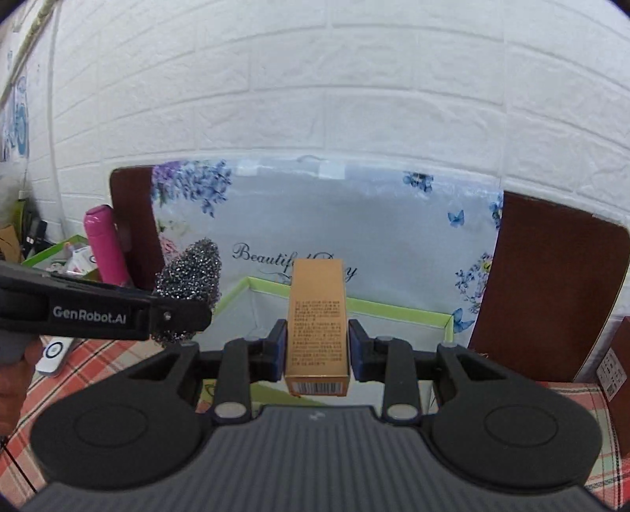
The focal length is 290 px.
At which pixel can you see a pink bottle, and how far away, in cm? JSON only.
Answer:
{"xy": [106, 248], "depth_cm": 44.5}

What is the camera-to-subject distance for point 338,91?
0.29 meters

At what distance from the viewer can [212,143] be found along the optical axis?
36.6 cm

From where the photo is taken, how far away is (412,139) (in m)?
0.28

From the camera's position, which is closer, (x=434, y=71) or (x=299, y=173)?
(x=434, y=71)

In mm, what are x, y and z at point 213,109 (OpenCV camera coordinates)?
(-138, -197, 345)

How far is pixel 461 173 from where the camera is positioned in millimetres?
275

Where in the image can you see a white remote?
[53, 355]

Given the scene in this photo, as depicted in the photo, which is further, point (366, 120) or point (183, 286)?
point (366, 120)

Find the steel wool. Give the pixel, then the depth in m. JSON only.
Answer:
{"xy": [189, 276], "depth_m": 0.183}

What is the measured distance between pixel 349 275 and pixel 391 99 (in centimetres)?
20.5

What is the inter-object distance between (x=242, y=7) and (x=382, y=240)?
349mm

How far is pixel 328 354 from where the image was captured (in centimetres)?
12.3

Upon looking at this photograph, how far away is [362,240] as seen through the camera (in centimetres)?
32.2

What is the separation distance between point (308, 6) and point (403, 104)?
16.4 centimetres

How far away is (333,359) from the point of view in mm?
121

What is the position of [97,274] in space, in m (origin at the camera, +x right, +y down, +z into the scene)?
(-0.447, 0.041, 0.476)

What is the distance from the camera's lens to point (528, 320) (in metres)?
0.28

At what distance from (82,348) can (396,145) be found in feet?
1.81

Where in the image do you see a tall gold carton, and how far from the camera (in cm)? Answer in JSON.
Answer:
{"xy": [318, 323], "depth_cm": 13.5}

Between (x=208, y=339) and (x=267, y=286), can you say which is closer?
(x=208, y=339)
